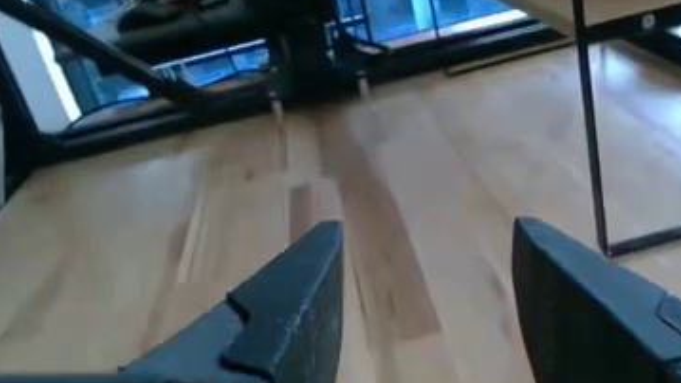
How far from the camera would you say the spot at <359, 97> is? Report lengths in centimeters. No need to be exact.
About 73 cm.
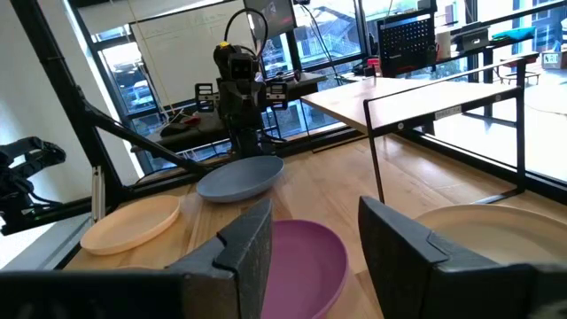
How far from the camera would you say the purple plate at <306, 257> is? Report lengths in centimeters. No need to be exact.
About 37 cm.
